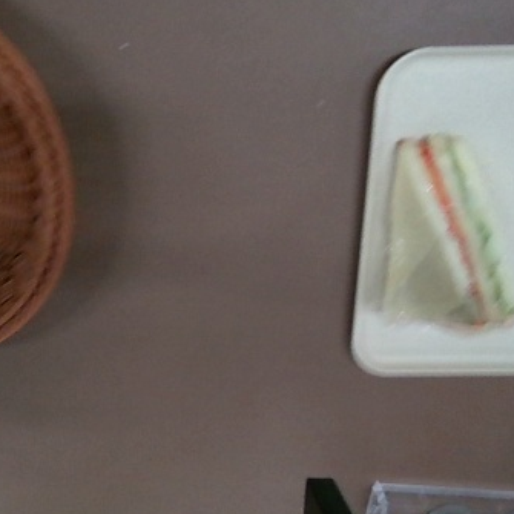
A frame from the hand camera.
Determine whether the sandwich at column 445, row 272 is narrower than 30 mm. no
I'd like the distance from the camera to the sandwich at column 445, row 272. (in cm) 41.0
